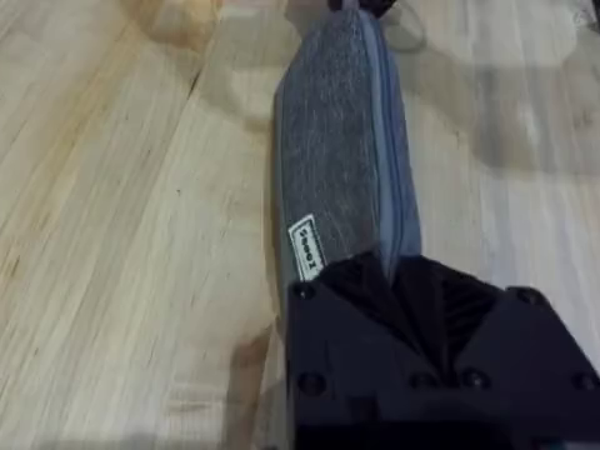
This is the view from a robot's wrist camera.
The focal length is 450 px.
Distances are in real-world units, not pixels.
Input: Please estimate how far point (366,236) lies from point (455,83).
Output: 25.0 cm
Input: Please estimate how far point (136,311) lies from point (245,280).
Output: 6.4 cm
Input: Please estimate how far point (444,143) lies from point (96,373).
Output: 29.5 cm
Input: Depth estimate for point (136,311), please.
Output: 24.7 cm
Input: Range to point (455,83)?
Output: 40.6 cm
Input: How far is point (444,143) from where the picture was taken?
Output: 36.7 cm
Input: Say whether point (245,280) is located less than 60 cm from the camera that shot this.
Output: yes
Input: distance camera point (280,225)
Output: 27.4 cm
